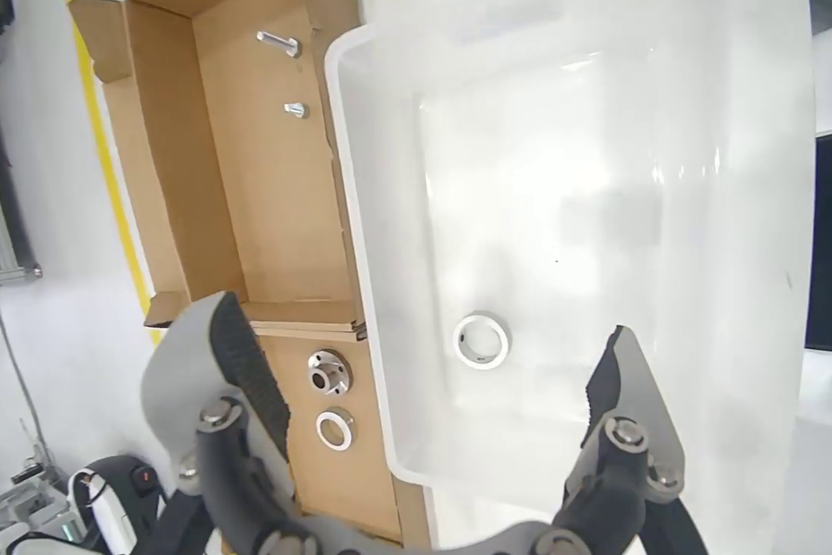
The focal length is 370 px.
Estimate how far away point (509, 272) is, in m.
0.298
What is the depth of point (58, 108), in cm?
168.2
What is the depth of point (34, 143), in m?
1.862
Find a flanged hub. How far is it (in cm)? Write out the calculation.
Pixel: (329, 374)
Edges: (308, 372), (351, 372)
Size in the image = 351 − 308 = 43 px
Actual size ≈ 4.7 cm
Depth = focal length × actual size ÷ size in the image = 370 × 4.7 ÷ 43 = 40.4 cm
